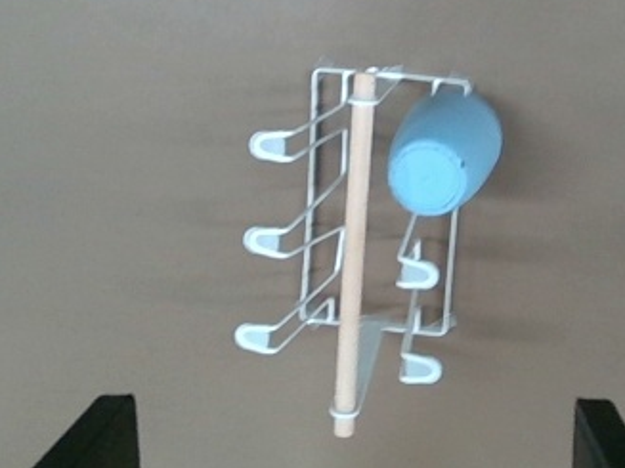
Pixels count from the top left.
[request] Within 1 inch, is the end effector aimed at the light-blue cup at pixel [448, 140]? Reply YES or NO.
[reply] NO.
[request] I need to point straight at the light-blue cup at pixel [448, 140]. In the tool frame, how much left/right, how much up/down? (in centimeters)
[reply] Right 4.0 centimeters, up 4.8 centimeters.
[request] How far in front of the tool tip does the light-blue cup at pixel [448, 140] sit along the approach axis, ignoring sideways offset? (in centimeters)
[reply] 33.0 centimeters.
